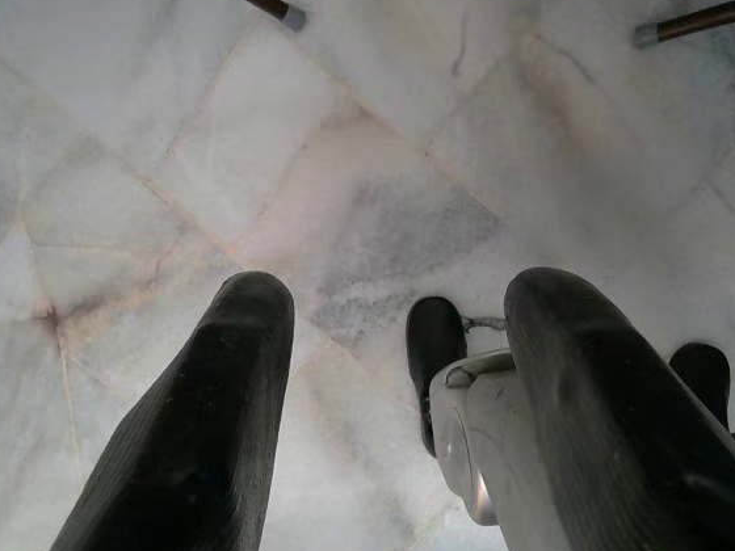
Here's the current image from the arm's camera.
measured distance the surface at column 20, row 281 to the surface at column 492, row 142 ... 63.2 centimeters
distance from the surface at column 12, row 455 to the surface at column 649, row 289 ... 83.8 centimeters
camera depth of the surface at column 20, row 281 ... 69.1 centimeters
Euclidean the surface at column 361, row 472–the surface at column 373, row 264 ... 25.9 centimeters
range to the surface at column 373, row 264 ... 65.8 centimeters
